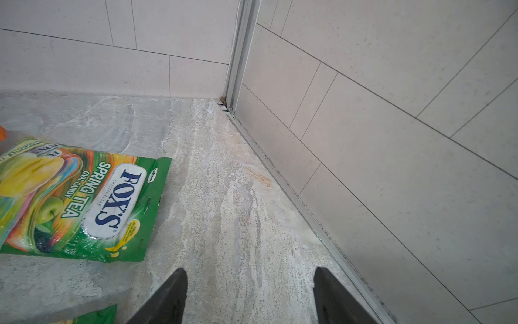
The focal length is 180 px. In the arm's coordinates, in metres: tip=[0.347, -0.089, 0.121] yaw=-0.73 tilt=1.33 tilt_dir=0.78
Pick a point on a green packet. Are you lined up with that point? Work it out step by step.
Green packet: at (84, 202)
Where the gripper would land if lowered vertically: below the image
Gap right in the image: about -0.150 m
Gap up in the image: about 0.086 m
Image right, in the arm's axes = (cos(yaw), sin(yaw)) = (cos(-0.73), sin(-0.73)) = (0.745, -0.667)
Image up, in the arm's axes = (-sin(yaw), cos(yaw)) = (0.667, 0.745)
Move = gap right * image right + gap up * image up = -0.150 * (0.745, -0.667) + 0.086 * (0.667, 0.745) = (-0.054, 0.164) m
Target = tip + move = (0.347, -0.089) + (-0.054, 0.164) = (0.293, 0.075) m
Length of the move = sqrt((-0.054)^2 + 0.164^2) = 0.173 m
Lined up (within 0.02 m)? 0.173 >= 0.02, so no
